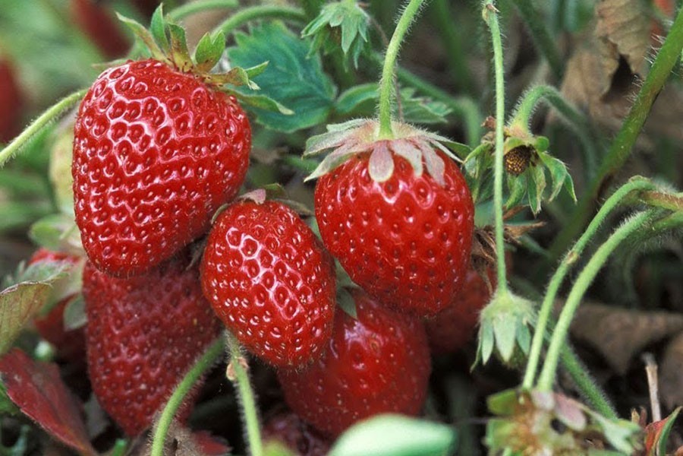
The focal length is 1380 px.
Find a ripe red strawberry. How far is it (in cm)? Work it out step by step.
Pixel: (153, 163)
Opposite edges: (111, 273), (187, 73)
Size in pixels = √((187 − 111)² + (273 − 73)²) = 214 px
True size ≈ 4.0 cm
Depth = focal length × true size / size in pixels = 1380 × 4.0 / 214 = 25.8 cm
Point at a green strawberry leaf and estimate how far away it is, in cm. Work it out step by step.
Pixel: (284, 77)
Opposite edges: (250, 30), (317, 124)
Size in pixels = √((317 − 250)² + (124 − 30)²) = 115 px
True size ≈ 2.5 cm
Depth = focal length × true size / size in pixels = 1380 × 2.5 / 115 = 30.0 cm
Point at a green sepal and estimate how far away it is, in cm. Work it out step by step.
Pixel: (144, 37)
Opposite edges: (118, 13), (168, 62)
Size in pixels = √((168 − 118)² + (62 − 13)²) = 70 px
True size ≈ 1.3 cm
Depth = focal length × true size / size in pixels = 1380 × 1.3 / 70 = 25.6 cm
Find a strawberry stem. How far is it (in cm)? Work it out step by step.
Pixel: (568, 265)
Opposite edges: (522, 385), (633, 178)
Size in pixels = √((633 − 522)² + (385 − 178)²) = 235 px
True size ≈ 4.0 cm
Depth = focal length × true size / size in pixels = 1380 × 4.0 / 235 = 23.5 cm
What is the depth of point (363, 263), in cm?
24.7
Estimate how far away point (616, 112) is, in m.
0.307
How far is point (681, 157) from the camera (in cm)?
36.4
